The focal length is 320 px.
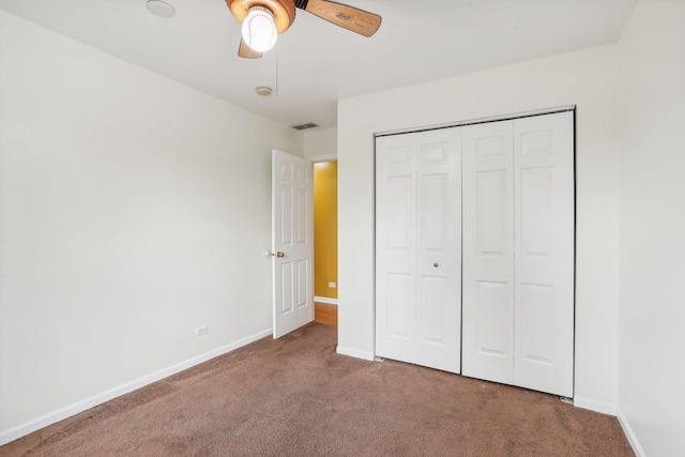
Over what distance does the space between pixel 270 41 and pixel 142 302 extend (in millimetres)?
2177

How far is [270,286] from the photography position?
3.67 m

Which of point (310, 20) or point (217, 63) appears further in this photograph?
point (217, 63)

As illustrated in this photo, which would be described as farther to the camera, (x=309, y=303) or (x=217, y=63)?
(x=309, y=303)

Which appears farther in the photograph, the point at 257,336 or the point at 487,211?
the point at 257,336

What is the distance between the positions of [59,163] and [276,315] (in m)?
2.17

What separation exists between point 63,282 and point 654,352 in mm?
3345

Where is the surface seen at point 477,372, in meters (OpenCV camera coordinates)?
(1.09, 1.16, 2.54)

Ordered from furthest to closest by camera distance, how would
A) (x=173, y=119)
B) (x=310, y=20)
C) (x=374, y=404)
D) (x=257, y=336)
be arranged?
(x=257, y=336)
(x=173, y=119)
(x=374, y=404)
(x=310, y=20)

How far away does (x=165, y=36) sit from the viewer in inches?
80.2

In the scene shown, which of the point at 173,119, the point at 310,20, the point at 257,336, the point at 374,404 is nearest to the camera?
the point at 310,20

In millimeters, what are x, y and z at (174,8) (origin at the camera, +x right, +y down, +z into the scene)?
(-930, -1224, 1756)

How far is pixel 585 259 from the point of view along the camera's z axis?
2.15 meters

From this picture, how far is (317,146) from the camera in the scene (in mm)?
4078

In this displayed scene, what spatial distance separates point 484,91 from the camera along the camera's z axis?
8.07 ft

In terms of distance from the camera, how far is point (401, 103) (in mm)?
2770

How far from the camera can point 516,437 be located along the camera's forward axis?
6.14 ft

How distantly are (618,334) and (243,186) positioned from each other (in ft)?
10.8

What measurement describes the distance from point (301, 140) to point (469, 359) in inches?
124

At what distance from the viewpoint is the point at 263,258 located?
141 inches

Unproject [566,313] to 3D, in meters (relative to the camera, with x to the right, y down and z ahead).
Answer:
(1.59, 0.60, 2.24)

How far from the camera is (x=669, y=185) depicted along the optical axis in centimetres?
140

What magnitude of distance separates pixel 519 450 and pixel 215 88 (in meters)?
3.42
